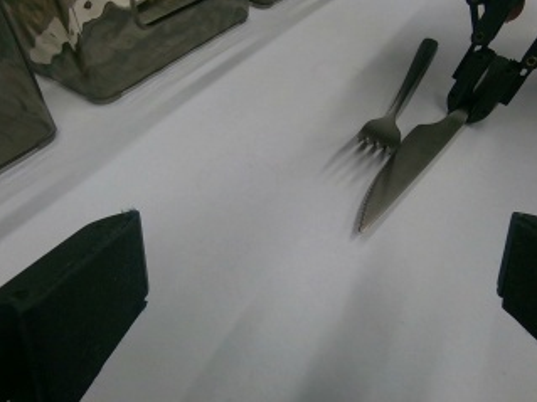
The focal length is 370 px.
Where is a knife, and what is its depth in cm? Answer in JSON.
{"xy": [430, 137], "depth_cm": 22.3}
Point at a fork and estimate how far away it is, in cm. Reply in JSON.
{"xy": [379, 133], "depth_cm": 21.7}
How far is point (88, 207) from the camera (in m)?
0.16
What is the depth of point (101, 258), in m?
0.07
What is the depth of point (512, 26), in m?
0.35
